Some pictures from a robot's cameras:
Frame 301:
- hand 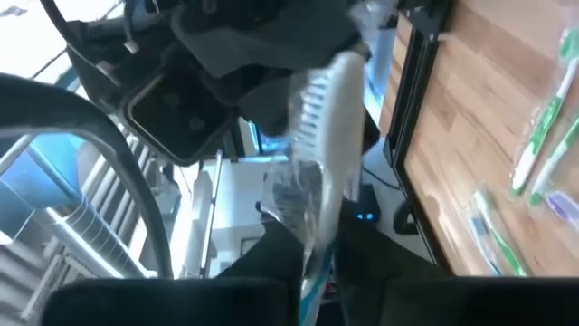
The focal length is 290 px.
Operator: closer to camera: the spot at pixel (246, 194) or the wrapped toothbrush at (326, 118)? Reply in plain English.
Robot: Pretty sure it's the wrapped toothbrush at (326, 118).
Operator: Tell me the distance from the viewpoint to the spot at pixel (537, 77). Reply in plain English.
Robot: About 30.6 cm.
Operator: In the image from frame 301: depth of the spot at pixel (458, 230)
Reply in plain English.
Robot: About 47.9 cm.
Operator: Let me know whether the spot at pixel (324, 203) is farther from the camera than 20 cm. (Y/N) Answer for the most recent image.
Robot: N
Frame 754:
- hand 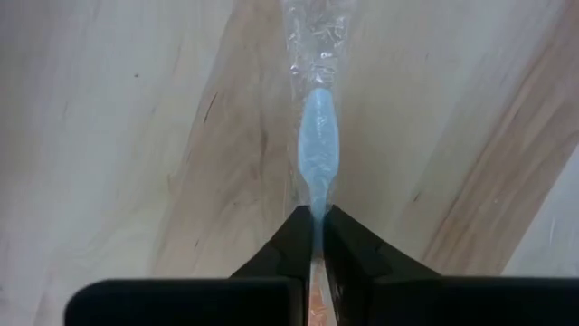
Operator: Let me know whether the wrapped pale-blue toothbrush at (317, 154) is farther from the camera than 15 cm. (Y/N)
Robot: N
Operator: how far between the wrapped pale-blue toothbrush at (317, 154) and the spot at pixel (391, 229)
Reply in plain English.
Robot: 4.0 cm
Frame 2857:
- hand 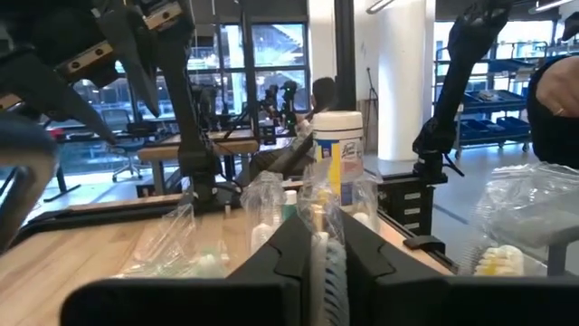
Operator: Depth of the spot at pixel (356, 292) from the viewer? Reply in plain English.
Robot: 6.8 cm from the camera.
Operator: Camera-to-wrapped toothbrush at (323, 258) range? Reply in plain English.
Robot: Approximately 7.6 cm.
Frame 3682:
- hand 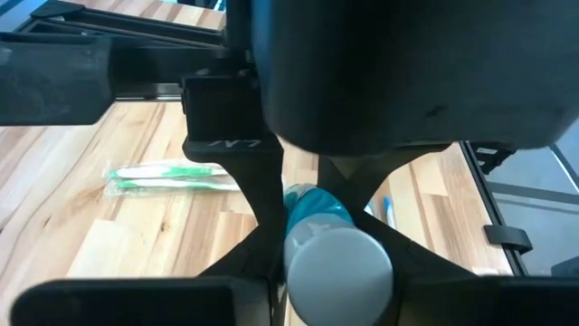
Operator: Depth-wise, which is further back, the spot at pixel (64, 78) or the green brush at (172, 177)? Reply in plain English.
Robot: It's the green brush at (172, 177).
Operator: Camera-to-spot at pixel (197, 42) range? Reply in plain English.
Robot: I'd say 53.2 cm.
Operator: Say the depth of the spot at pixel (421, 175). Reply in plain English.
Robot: Approximately 43.4 cm.
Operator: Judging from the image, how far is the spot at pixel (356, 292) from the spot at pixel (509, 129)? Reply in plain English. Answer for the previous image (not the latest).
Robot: Around 598.7 cm.
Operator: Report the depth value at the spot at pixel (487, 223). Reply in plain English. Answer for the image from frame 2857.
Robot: The depth is 10.6 cm.
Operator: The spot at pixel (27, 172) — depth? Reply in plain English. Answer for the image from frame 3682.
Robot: 34.0 cm.
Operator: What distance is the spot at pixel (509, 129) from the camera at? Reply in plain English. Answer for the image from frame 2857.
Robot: Estimated at 480.4 cm.
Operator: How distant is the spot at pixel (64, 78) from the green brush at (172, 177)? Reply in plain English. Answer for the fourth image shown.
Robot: About 30.6 cm apart.
